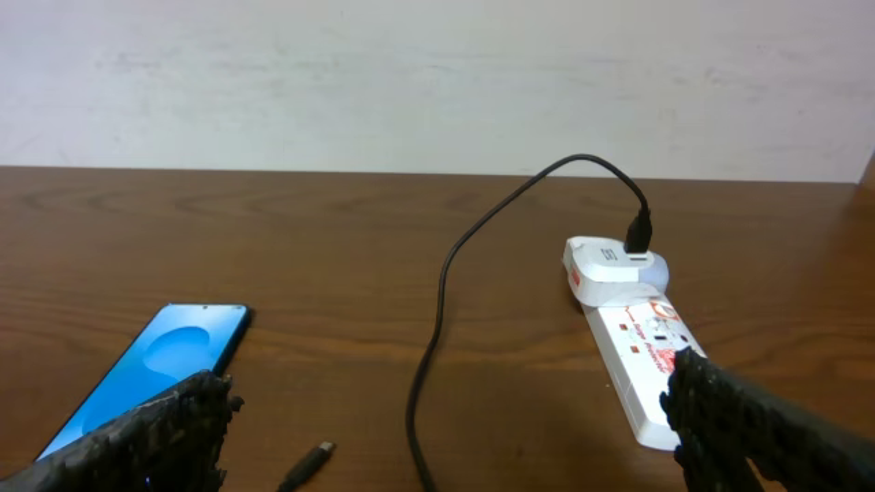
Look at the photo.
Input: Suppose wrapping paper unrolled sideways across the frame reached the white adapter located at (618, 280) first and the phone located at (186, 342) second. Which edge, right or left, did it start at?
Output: right
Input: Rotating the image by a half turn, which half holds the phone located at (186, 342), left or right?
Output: right
